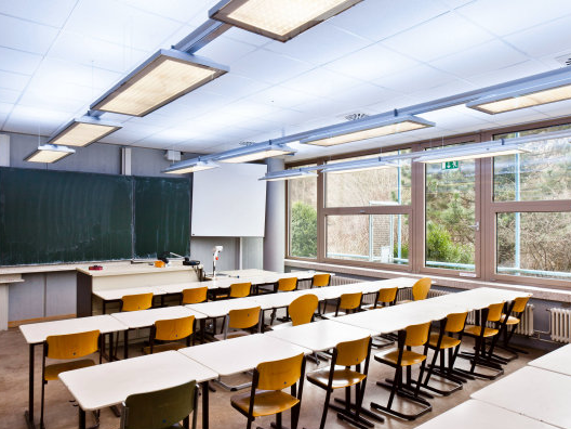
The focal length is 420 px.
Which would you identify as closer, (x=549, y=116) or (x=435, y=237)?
(x=549, y=116)

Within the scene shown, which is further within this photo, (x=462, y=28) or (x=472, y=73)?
(x=472, y=73)

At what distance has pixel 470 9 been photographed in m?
2.77

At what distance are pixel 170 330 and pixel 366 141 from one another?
15.2 feet

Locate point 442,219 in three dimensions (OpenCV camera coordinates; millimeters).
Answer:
(2604, 82, 6790)

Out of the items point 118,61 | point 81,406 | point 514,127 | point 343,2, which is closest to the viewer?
point 343,2

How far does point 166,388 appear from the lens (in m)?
2.25

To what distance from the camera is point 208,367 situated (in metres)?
2.64

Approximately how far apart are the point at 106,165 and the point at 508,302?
23.0ft

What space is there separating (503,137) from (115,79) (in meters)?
5.26

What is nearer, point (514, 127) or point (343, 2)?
point (343, 2)

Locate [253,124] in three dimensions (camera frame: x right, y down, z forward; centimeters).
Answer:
(-46, -132, 616)

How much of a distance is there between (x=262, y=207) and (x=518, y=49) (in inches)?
245

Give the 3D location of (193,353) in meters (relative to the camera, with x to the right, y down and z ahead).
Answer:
(-0.64, 0.97, 2.93)

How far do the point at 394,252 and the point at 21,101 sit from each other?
6.05 meters

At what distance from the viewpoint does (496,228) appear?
6157 mm

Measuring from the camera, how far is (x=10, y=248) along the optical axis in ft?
21.8

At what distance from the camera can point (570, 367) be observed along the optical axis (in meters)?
2.66

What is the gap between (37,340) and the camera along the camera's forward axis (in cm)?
315

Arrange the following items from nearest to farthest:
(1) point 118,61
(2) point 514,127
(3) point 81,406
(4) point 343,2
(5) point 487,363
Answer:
(4) point 343,2 → (3) point 81,406 → (1) point 118,61 → (5) point 487,363 → (2) point 514,127

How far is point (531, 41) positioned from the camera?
129 inches

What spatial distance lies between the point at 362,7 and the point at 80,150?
6406 millimetres

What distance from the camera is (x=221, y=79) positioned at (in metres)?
4.22
